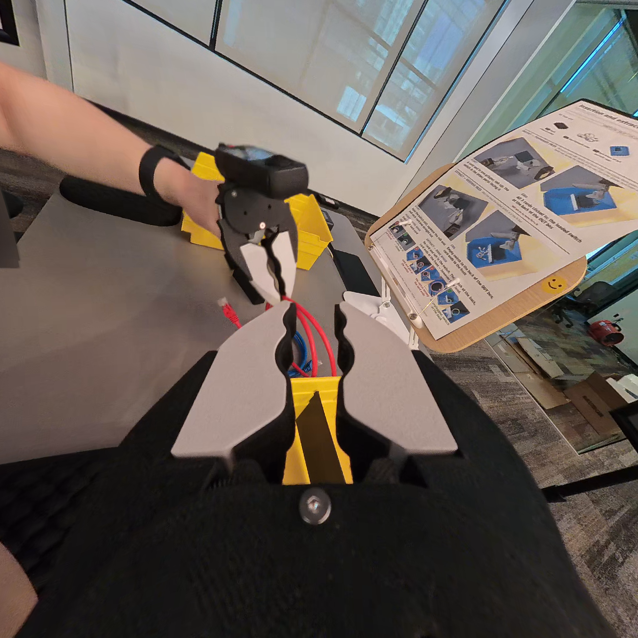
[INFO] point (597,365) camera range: 401 centimetres
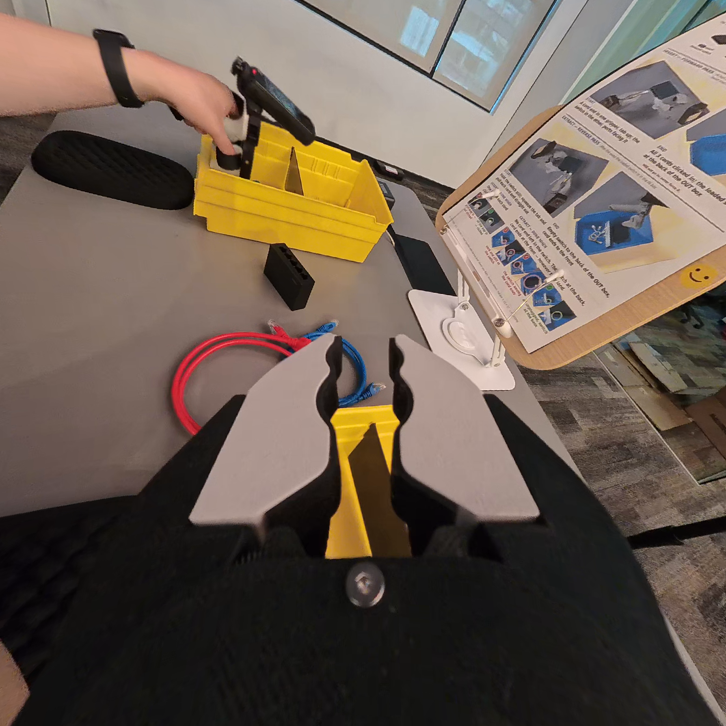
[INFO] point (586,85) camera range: 268 centimetres
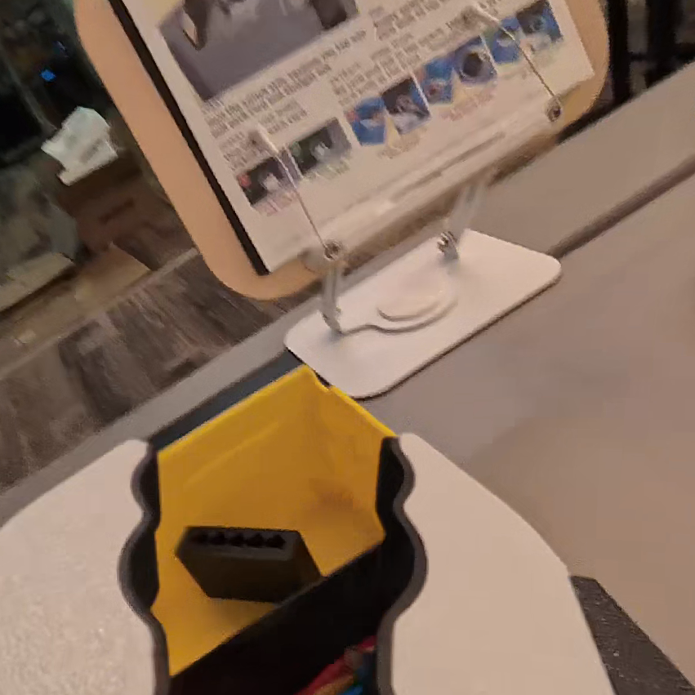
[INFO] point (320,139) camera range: 49 centimetres
